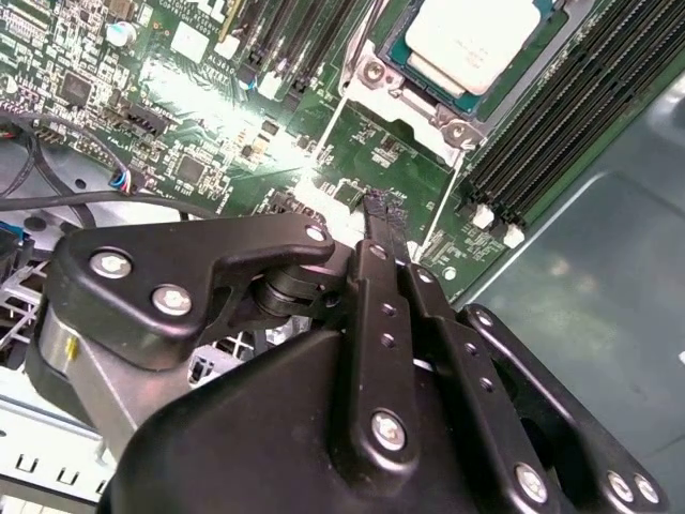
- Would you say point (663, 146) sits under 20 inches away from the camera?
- Yes
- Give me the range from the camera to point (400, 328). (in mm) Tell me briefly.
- From where the picture was taken, point (400, 328) is about 90 millimetres away.
